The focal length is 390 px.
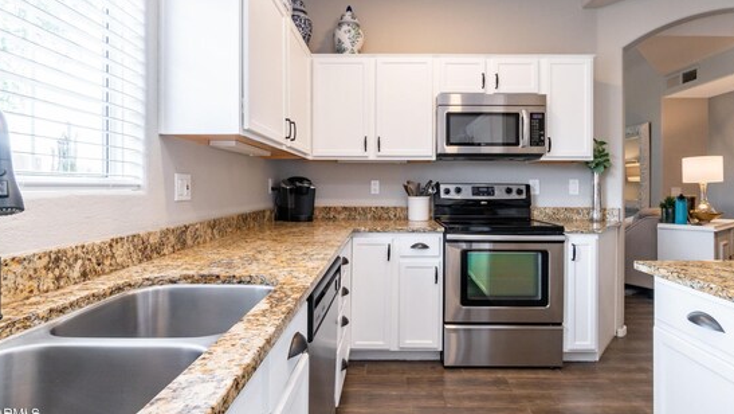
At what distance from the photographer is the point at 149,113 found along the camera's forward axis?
149cm

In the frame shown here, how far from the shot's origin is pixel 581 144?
266cm

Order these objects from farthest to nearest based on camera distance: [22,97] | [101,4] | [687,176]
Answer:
[687,176] → [101,4] → [22,97]

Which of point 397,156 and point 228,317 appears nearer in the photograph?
point 228,317

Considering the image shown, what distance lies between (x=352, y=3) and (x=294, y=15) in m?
0.62

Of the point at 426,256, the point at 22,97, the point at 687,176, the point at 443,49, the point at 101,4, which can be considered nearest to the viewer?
the point at 22,97

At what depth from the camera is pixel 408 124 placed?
8.99 ft

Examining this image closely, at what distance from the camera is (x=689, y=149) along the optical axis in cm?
575

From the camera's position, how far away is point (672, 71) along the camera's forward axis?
5.51m

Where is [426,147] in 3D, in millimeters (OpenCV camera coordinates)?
(424, -424, 2736)

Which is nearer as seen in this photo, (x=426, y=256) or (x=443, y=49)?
(x=426, y=256)

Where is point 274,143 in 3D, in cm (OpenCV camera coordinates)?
(-44, -31, 193)

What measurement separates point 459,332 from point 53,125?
7.26 feet

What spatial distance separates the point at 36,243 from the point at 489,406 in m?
2.01

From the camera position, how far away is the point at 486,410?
2003 millimetres

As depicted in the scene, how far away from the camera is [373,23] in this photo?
3008mm

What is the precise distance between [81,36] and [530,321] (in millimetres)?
2539

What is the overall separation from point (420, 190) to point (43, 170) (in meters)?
2.29

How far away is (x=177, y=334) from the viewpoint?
1174 mm

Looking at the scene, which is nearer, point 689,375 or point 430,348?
point 689,375

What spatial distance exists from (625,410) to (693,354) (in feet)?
3.62

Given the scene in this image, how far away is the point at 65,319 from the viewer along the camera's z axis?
924 millimetres

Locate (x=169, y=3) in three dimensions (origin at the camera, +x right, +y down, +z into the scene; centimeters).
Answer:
(-74, -77, 151)
